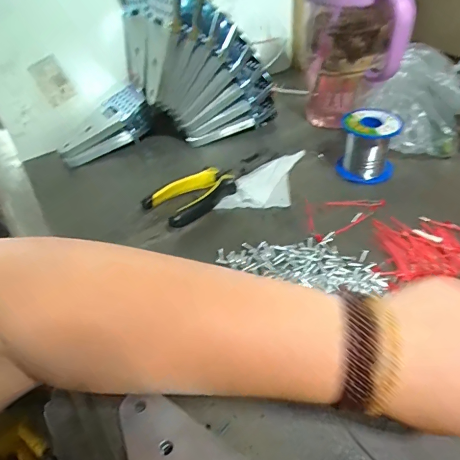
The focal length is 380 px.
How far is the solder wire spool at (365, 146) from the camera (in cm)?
44.5
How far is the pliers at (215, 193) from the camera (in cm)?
44.8
